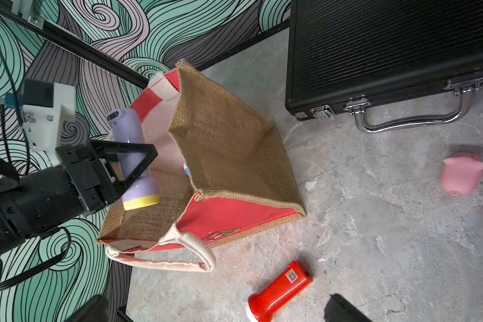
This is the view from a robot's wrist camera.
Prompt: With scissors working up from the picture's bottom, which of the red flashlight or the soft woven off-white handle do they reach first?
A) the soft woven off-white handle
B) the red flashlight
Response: B) the red flashlight

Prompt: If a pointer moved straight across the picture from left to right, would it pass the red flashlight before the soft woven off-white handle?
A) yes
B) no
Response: B) no

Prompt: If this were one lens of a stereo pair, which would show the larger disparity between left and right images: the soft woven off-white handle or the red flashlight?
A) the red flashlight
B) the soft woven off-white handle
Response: B) the soft woven off-white handle

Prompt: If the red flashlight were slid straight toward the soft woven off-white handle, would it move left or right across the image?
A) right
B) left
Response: B) left

